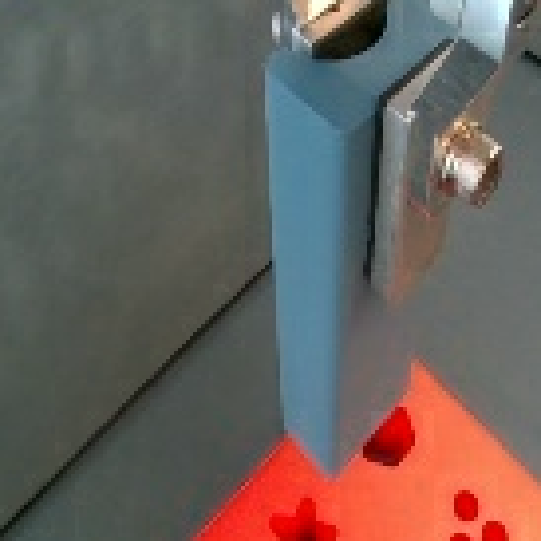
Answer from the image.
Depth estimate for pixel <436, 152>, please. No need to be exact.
approximately 12 centimetres
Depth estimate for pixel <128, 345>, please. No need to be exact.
approximately 44 centimetres
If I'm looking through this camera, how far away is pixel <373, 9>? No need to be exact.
approximately 14 centimetres
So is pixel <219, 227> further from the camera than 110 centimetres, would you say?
no
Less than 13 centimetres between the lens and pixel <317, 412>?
no
